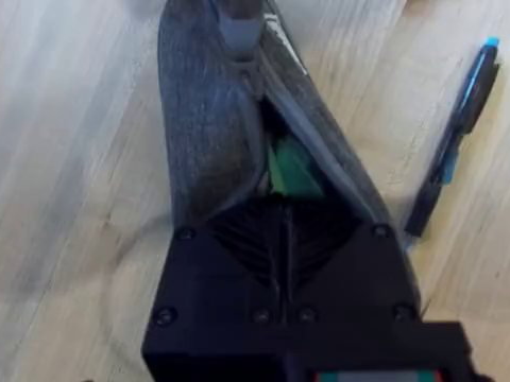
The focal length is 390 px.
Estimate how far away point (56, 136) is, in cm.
25.2
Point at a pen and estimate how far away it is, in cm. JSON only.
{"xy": [475, 90], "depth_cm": 24.4}
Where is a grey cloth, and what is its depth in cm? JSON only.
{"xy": [214, 126], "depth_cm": 19.9}
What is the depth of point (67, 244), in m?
0.252
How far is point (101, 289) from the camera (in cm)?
25.2
